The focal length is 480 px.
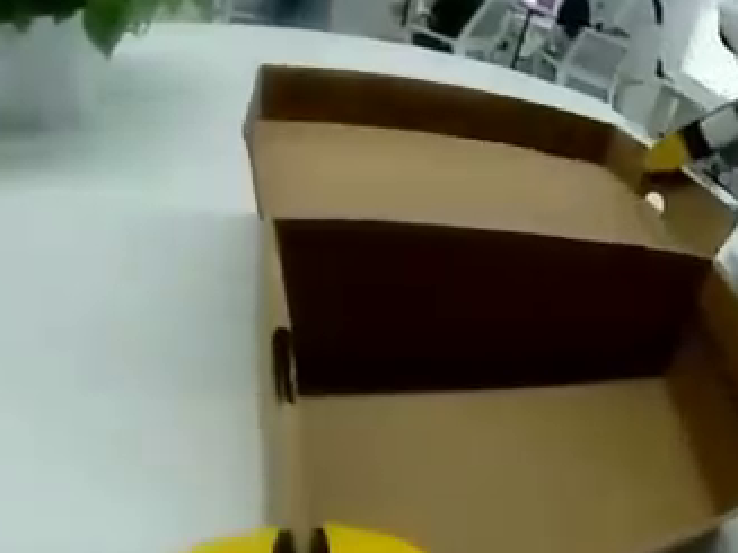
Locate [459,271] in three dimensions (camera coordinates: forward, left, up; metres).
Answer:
(0.213, -0.041, 0.002)

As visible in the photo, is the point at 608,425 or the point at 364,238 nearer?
the point at 364,238

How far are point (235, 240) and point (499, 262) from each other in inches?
7.36

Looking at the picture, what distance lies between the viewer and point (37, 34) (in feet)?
1.080

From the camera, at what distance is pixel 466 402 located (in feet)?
0.766

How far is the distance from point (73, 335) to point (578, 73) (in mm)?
3583

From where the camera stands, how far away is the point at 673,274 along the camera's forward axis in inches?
9.56

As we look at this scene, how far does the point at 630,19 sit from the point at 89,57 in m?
3.985

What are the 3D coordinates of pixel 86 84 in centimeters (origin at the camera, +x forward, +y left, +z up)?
(41.3, 29.0, 21.3)

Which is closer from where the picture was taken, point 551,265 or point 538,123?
point 551,265

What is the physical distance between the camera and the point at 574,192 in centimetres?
30.4

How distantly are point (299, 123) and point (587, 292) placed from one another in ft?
0.671

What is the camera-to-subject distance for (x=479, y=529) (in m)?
0.182

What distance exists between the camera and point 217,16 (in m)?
2.668

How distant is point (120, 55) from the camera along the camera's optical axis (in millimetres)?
629

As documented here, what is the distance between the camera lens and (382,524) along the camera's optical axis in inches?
6.96

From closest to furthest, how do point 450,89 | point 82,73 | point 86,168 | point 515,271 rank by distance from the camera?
point 515,271, point 450,89, point 86,168, point 82,73

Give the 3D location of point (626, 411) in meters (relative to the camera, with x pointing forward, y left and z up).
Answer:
(0.249, -0.157, -0.076)

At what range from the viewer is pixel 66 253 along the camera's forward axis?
10.76 inches

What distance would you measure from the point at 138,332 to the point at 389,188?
157 millimetres

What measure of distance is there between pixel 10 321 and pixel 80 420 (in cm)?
8.9

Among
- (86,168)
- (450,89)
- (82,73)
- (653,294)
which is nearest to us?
(653,294)

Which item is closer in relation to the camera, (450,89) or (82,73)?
(450,89)
